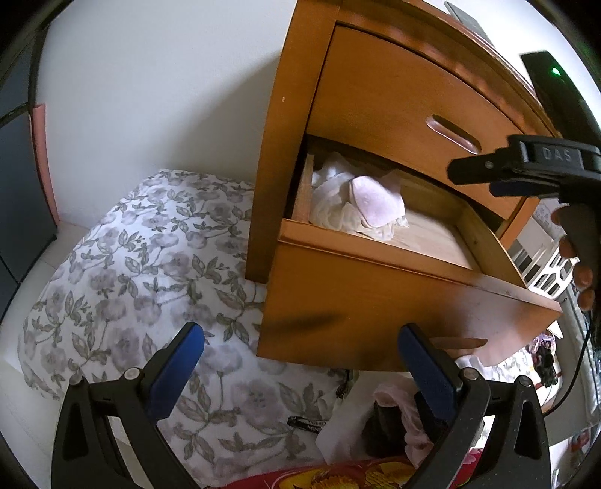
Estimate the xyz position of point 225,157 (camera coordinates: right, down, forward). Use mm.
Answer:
(-221, -299, 616)

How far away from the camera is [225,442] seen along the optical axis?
0.21 m

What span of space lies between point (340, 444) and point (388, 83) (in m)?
0.42

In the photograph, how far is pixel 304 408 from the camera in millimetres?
271

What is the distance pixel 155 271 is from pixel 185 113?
46.5 centimetres

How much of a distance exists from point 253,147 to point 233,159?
0.242 feet

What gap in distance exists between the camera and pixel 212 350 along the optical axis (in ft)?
0.99

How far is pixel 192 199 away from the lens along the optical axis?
537mm

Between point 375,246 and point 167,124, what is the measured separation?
0.71m

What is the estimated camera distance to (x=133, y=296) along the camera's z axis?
0.32m

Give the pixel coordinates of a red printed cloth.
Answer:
(338, 474)

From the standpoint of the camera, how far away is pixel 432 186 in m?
0.37

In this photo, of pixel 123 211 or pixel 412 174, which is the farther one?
pixel 123 211

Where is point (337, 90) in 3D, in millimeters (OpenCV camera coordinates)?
(39, -173, 191)

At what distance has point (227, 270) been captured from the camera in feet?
1.35

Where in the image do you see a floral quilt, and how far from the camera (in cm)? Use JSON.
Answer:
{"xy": [131, 285], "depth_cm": 32.8}

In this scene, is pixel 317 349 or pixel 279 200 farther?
pixel 279 200

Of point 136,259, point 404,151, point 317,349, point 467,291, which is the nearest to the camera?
point 467,291

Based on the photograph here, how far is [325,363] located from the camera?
0.628 ft
